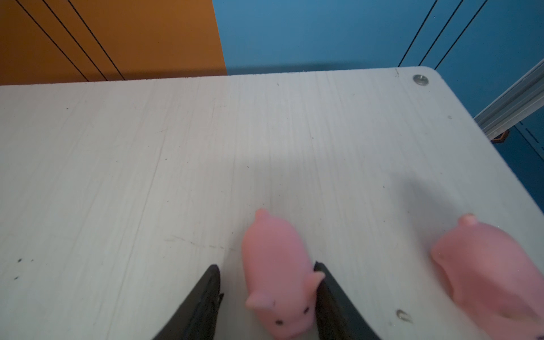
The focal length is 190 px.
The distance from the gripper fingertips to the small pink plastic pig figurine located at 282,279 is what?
roughly 1.8 centimeters
